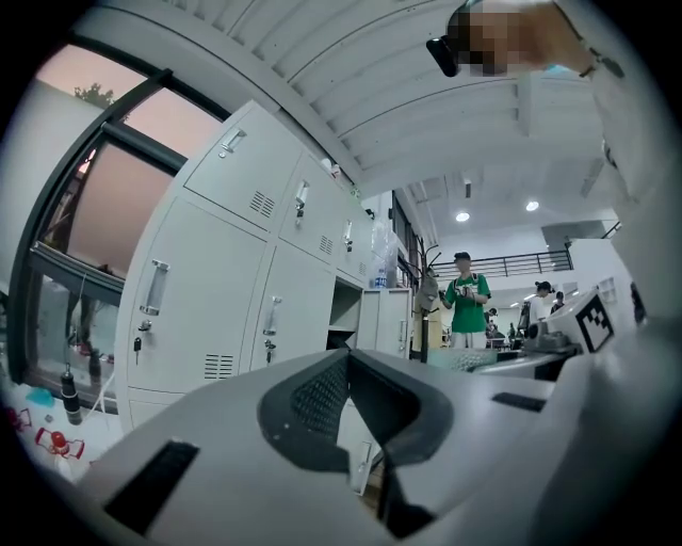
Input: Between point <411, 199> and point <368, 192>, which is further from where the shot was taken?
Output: I'd go with point <411, 199>.
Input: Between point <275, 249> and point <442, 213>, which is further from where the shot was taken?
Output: I'd go with point <442, 213>.
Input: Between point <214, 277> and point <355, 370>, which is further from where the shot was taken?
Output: I'd go with point <214, 277>.
